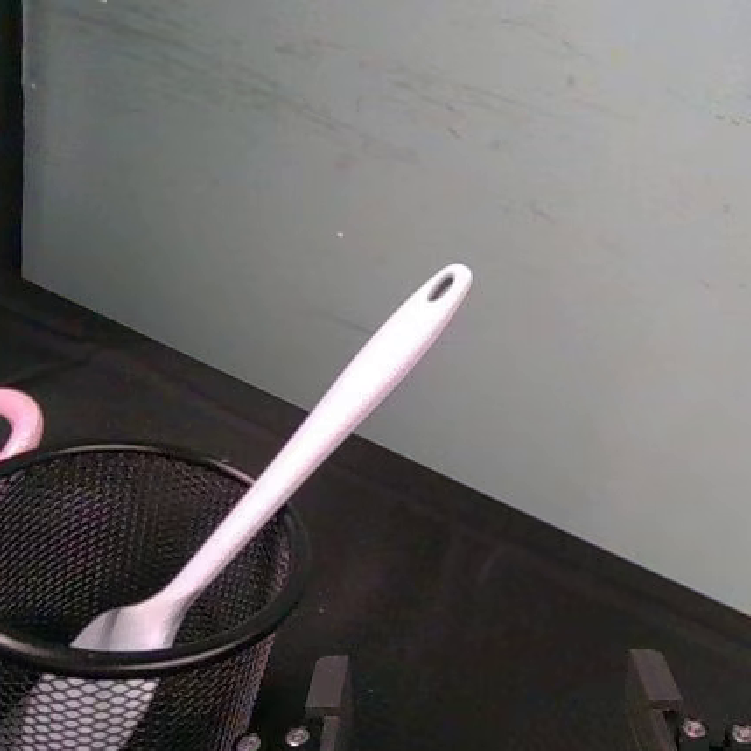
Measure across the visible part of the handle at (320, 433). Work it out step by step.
True span ~ 12.9 cm
Edges: (173, 602), (466, 268)
Apparent span = sqrt((466 - 173)**2 + (602 - 268)**2) = 444 px
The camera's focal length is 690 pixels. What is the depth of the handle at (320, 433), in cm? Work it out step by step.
Depth = focal length * true span / apparent span = 690 * 12.9 / 444 = 20.0 cm
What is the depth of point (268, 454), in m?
0.400
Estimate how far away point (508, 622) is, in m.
0.350
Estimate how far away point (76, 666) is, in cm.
14.5
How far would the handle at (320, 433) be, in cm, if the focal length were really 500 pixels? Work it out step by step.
Depth = focal length * true span / apparent span = 500 * 12.9 / 444 = 14.5 cm
